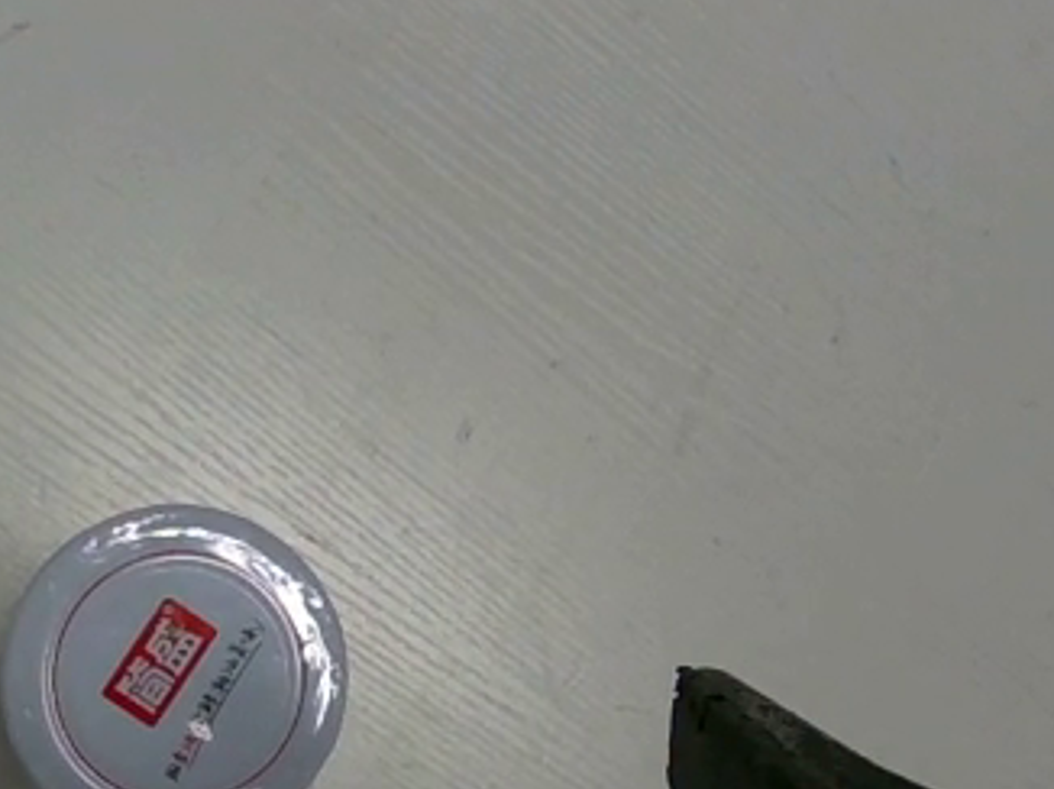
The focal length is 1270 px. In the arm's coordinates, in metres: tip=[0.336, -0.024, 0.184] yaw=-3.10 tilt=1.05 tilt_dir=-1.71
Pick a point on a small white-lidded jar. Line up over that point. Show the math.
Small white-lidded jar: at (176, 648)
Spot straight below the gripper: (199, 702)
Offset right in the picture ≈ -0.004 m
Offset up in the picture ≈ 0.010 m
Picture right, in the arm's axes = (cos(yaw), sin(yaw)) = (cos(-3.10), sin(-3.10)) = (-0.999, -0.042)
Picture up, in the arm's axes = (-sin(yaw), cos(yaw)) = (0.042, -0.999)
Move = offset right × picture right + offset up × picture up = -0.004 × (-0.999, -0.042) + 0.010 × (0.042, -0.999) = (0.004, -0.010) m
New position = tip + move = (0.336, -0.024) + (0.004, -0.010) = (0.340, -0.034) m
Distance to move = √(0.004² + (-0.010)²) = 0.011 m
Lined up to begin with (within 0.02 m)? 0.011 < 0.02, so yes
